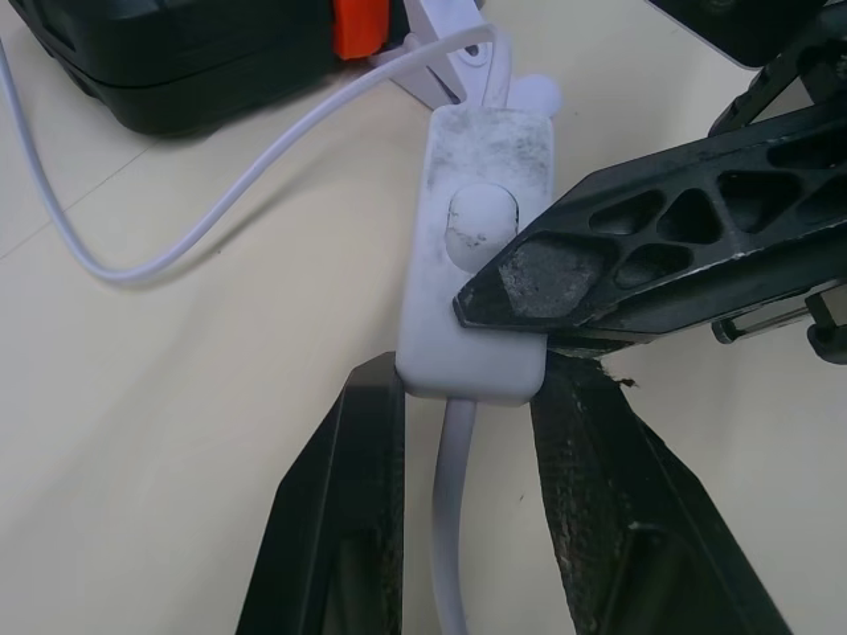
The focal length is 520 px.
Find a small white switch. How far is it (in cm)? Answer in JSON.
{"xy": [477, 253], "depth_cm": 8.6}
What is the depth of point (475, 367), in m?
0.080
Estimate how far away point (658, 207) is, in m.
0.076
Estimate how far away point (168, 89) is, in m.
0.230
